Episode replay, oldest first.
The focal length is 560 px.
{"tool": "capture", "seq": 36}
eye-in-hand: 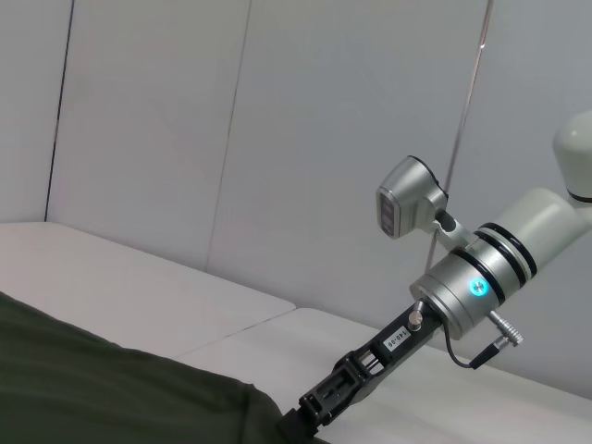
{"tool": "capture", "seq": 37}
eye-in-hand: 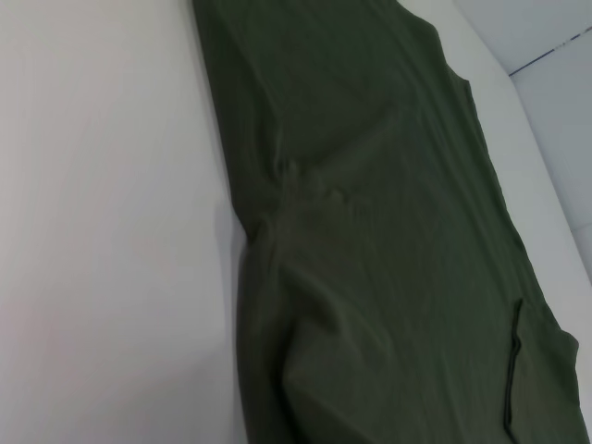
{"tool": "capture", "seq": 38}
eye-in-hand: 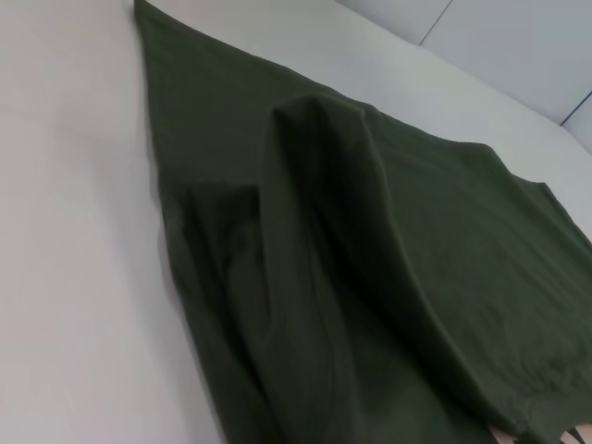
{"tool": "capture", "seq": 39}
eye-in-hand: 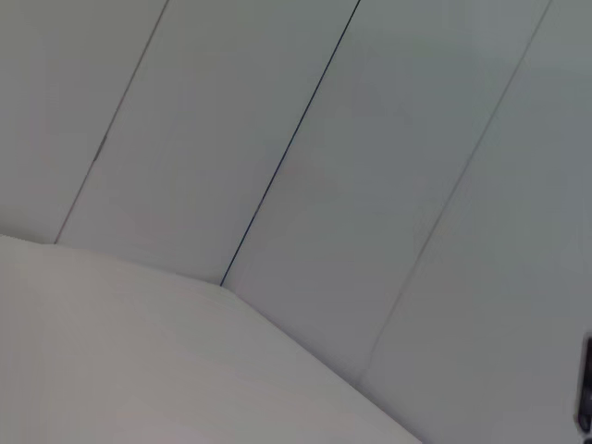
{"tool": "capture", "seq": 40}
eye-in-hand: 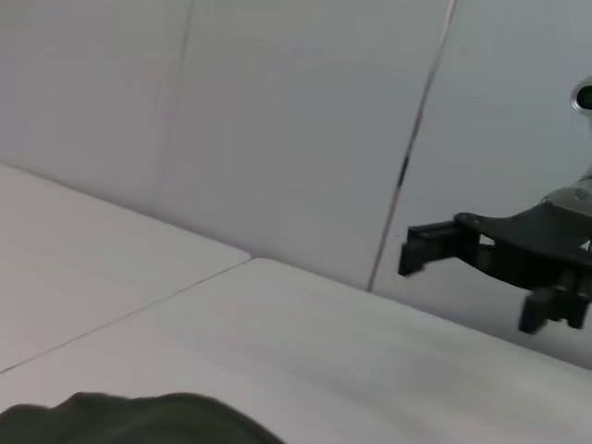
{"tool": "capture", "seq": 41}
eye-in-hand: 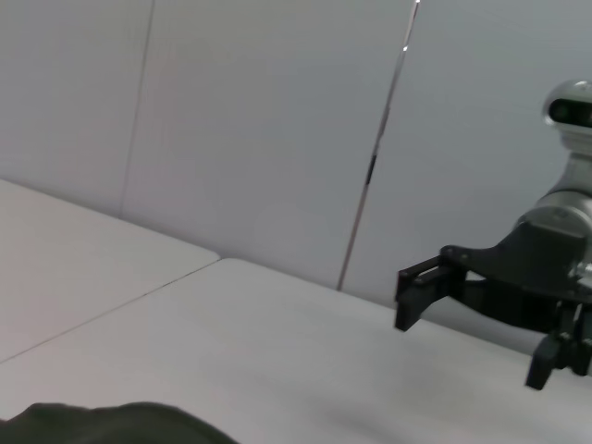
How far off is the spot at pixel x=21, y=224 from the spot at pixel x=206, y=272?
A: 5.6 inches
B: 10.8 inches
B
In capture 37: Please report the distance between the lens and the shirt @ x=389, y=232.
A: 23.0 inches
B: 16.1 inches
B
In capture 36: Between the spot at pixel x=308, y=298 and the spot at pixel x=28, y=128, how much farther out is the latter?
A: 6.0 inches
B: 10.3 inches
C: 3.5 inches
A
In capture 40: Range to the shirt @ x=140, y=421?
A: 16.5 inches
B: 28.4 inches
A
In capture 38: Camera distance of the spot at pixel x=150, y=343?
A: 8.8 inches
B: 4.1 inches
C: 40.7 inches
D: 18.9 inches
A
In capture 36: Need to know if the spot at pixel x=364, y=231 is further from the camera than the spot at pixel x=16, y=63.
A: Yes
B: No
B
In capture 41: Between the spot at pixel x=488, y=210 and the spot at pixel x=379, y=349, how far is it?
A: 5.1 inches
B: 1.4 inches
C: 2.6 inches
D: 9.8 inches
D
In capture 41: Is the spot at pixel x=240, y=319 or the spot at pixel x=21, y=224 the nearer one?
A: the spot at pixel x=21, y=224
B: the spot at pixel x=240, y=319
B
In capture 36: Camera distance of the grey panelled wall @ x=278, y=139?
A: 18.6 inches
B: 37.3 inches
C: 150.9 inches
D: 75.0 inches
B
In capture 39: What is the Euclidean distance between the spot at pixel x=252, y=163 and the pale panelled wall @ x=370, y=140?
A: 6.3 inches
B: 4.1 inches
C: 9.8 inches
C
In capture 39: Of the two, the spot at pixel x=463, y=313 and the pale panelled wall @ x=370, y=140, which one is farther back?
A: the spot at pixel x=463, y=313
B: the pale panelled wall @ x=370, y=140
B
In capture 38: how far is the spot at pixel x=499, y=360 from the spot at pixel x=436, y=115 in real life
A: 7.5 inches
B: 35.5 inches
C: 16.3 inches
C
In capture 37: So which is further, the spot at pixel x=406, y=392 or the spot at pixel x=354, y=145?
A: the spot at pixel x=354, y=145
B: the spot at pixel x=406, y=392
A
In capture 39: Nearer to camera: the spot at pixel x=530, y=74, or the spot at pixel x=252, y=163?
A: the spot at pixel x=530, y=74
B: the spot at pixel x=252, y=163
A
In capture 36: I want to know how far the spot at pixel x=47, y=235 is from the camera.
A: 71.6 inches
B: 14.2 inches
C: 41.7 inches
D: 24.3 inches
C
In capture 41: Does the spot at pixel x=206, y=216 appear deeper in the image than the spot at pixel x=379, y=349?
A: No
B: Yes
B
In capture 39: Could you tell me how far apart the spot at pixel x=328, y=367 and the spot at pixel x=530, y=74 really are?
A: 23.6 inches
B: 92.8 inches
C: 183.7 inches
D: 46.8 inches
A
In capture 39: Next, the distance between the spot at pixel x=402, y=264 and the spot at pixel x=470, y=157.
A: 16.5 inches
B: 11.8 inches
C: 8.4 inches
C
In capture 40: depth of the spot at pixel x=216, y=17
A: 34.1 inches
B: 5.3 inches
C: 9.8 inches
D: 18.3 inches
A
